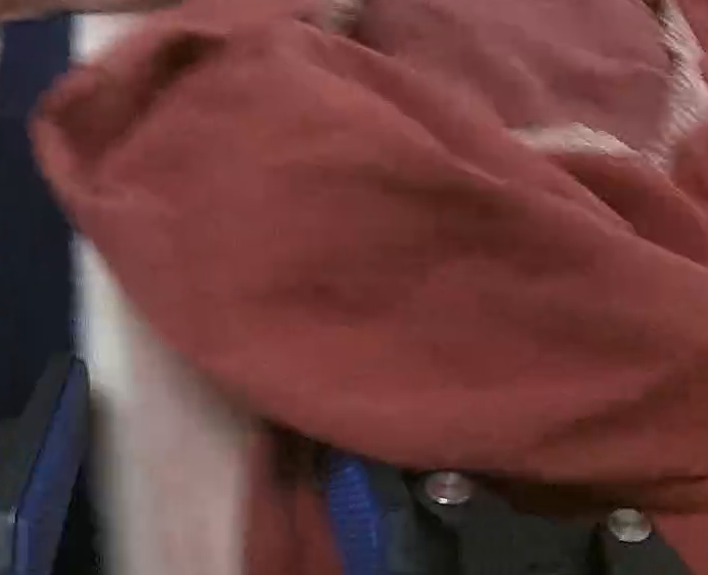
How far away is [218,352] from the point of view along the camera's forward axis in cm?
10.7

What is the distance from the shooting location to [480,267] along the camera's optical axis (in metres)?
0.108

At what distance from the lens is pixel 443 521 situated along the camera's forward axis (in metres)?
0.083

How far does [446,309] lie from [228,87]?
0.064 meters

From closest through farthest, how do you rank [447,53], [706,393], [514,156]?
[706,393] < [514,156] < [447,53]

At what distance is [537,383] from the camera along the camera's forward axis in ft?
0.342

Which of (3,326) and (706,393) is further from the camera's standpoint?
(3,326)

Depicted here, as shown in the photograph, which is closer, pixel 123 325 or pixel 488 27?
pixel 123 325

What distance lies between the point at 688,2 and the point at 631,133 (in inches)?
4.34

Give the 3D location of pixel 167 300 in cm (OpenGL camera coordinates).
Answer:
(-3.4, -0.3, -11.1)

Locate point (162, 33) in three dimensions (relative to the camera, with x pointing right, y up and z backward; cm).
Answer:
(-4.5, 6.2, -13.9)

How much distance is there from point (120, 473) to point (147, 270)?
0.143ft

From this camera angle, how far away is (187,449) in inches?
4.94

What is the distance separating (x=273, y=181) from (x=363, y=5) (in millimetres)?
100

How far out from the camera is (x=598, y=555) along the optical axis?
0.262ft

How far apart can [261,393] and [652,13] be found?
253 millimetres

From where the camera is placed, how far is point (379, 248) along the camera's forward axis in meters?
0.108

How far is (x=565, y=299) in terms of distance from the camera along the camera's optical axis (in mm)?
106

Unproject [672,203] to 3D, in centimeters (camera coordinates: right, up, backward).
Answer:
(8.6, 1.9, -15.0)

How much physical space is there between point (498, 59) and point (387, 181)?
0.369ft

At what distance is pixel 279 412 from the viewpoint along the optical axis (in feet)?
0.342

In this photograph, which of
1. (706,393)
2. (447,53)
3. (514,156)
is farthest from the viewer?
(447,53)

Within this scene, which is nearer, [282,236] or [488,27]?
[282,236]
